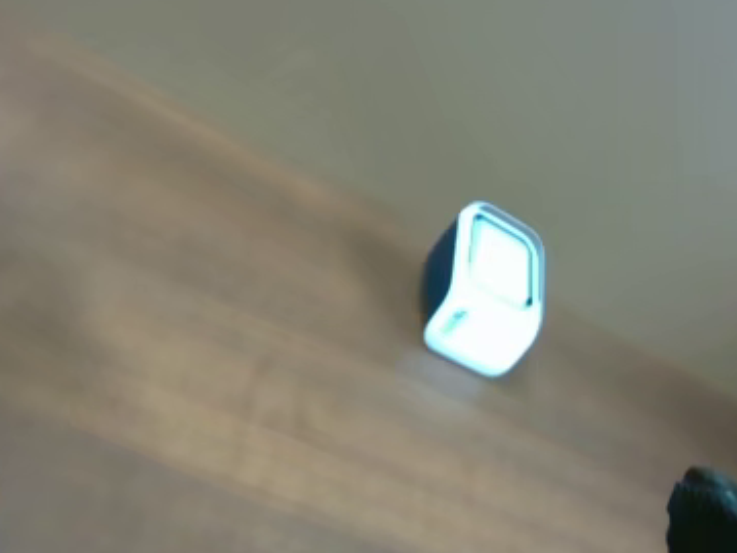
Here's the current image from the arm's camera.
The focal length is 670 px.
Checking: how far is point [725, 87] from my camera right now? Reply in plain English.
In camera coordinates, point [725, 87] has a depth of 62.8 cm.
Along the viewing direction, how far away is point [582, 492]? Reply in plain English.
Measured from the camera, point [582, 492] is 53.3 cm away.
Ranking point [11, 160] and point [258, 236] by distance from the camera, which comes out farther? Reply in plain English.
Comparing point [258, 236] and point [11, 160], the more distant object is point [258, 236].
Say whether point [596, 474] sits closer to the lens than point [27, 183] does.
No
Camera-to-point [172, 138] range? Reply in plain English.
Relative to the camera, point [172, 138] sits at a depth of 57.9 cm.
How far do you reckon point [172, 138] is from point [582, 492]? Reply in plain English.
Point [582, 492] lies at a distance from point [172, 138] of about 45.2 cm.
